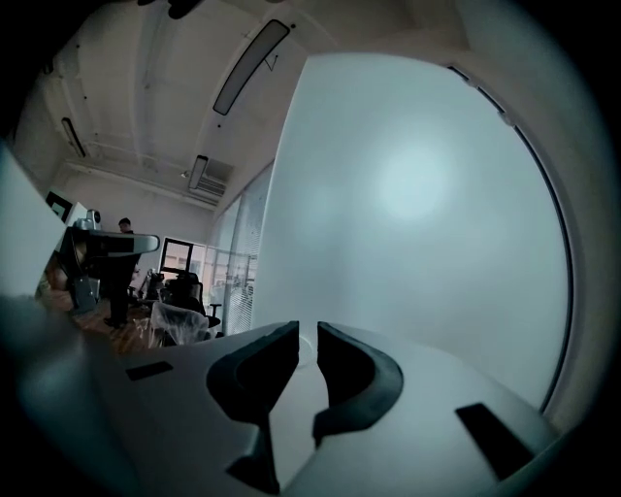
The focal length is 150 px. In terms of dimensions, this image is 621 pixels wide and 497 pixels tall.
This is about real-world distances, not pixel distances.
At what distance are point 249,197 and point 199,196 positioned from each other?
2808 millimetres

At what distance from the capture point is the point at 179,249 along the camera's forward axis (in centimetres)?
327.3

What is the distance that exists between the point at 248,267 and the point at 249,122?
8.596 feet

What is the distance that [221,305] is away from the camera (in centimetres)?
178.1

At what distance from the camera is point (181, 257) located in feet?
10.852

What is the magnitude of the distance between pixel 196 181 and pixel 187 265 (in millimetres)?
2404

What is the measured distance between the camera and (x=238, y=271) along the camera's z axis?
5.068ft

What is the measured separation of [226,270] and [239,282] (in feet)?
1.815

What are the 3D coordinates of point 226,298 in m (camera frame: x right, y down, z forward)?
(-1.072, 0.656, 1.692)

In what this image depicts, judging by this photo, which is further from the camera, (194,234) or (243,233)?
(194,234)

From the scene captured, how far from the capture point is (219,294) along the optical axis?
193.7 cm

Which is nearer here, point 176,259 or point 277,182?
point 277,182

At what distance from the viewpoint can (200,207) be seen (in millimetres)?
3547

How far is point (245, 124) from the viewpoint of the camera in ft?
6.939

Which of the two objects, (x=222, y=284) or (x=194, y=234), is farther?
(x=194, y=234)

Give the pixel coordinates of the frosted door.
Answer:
[417, 195]

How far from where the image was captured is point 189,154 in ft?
8.166

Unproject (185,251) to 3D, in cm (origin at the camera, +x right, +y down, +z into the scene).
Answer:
(-346.4, 11.8, 339.3)
